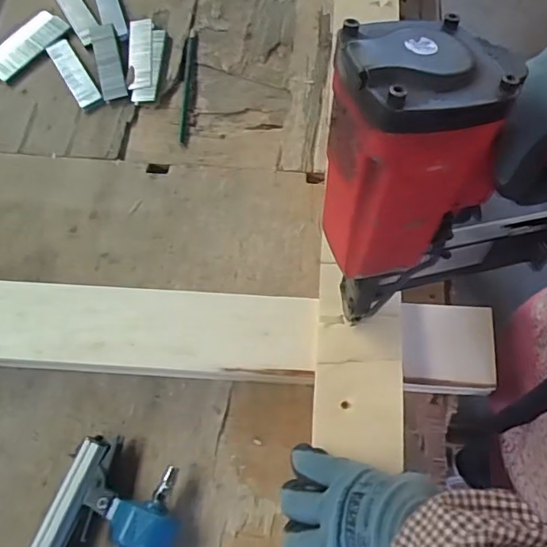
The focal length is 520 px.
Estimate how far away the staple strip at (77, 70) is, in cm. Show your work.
Edges: (55, 42), (93, 106)
Actual span ≈ 8.9 cm
Span in pixels = √((93 − 55)² + (106 − 42)²) = 74 px
Depth = focal length × actual span / span in pixels = 520 × 8.9 / 74 = 62.5 cm
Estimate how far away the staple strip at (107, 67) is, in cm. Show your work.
Edges: (100, 25), (115, 100)
Actual span ≈ 9.2 cm
Span in pixels = √((115 − 100)² + (100 − 25)²) = 76 px
Depth = focal length × actual span / span in pixels = 520 × 9.2 / 76 = 62.9 cm
